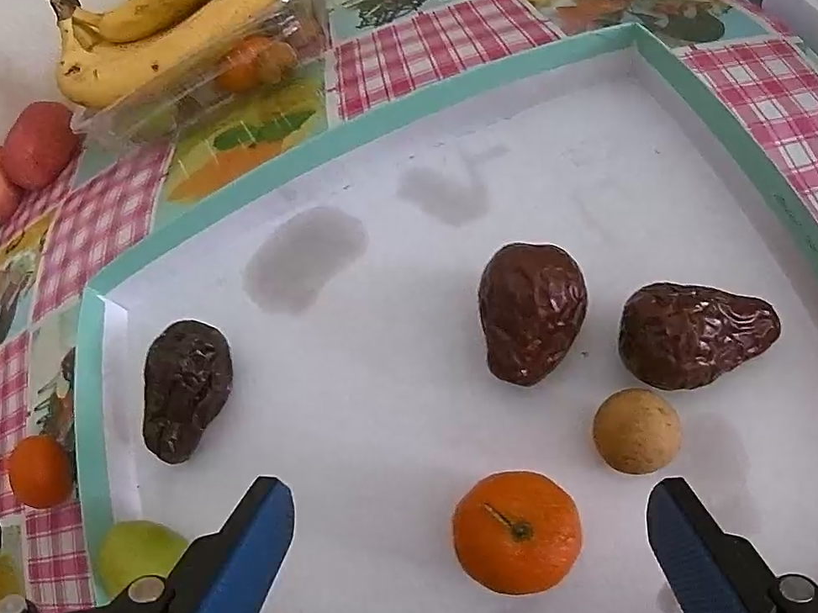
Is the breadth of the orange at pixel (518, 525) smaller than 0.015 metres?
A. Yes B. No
B.
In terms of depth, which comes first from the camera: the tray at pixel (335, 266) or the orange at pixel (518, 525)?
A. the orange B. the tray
A.
